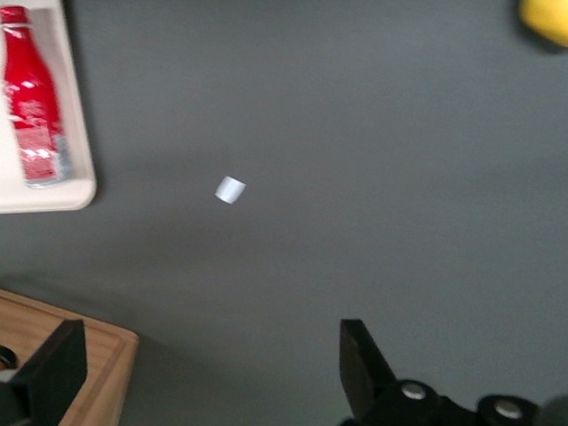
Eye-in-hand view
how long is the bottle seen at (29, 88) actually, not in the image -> about 7.6 inches
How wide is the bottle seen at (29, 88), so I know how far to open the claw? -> about 1.9 inches
